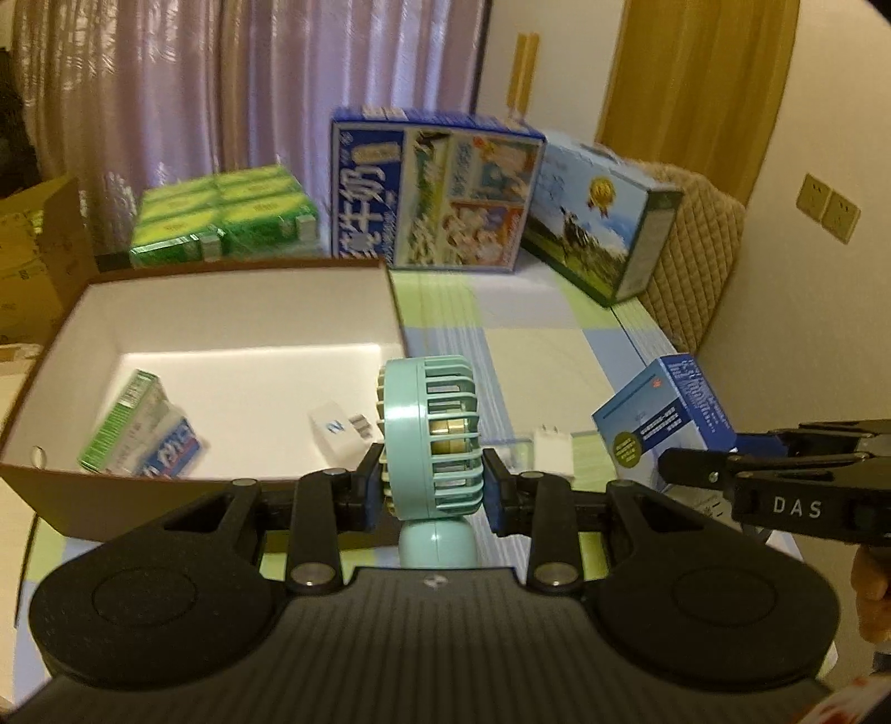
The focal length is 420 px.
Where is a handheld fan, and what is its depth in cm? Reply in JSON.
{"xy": [431, 461], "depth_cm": 12.4}
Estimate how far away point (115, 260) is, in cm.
129.4
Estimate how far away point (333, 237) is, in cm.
55.8
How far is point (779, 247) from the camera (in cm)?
71.2
